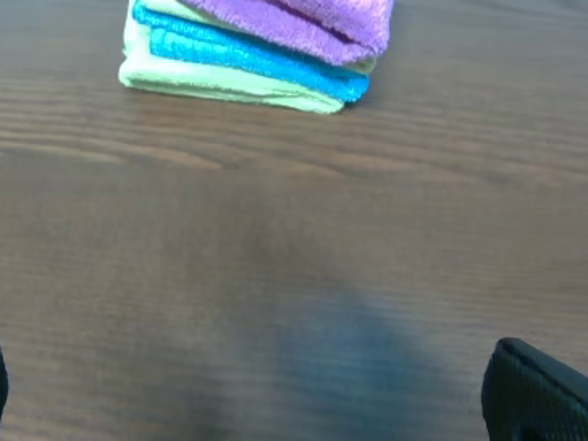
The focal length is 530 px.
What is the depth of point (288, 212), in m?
0.298
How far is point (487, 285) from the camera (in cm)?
26.4
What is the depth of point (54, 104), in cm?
36.7
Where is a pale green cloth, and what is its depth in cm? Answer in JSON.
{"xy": [155, 73], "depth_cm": 34.8}
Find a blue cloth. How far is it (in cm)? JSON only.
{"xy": [191, 41], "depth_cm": 33.6}
